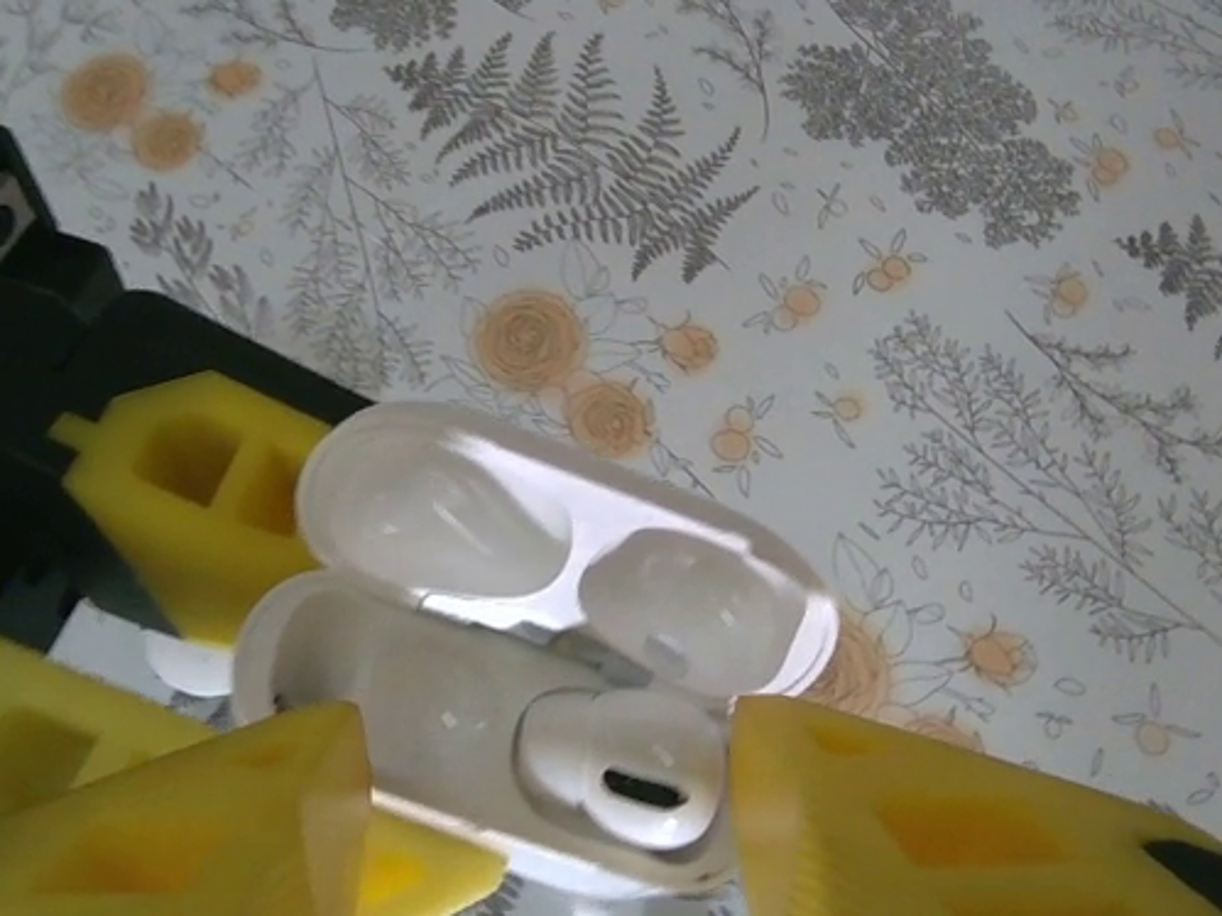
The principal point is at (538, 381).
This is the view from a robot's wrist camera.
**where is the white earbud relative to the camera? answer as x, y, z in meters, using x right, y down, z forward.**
(0.009, 0.037, 0.095)

